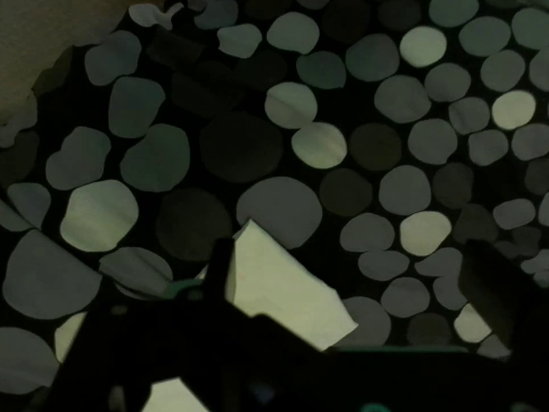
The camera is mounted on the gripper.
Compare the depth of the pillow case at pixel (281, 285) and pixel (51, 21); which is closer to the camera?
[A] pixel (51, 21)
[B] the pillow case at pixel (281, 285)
[B] the pillow case at pixel (281, 285)
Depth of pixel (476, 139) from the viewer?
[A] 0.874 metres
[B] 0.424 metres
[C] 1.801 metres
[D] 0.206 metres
[B] 0.424 metres
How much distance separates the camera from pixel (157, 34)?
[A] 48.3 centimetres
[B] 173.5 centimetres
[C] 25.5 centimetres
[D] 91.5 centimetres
[A] 48.3 centimetres
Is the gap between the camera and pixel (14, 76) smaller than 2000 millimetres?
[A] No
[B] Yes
[B] Yes
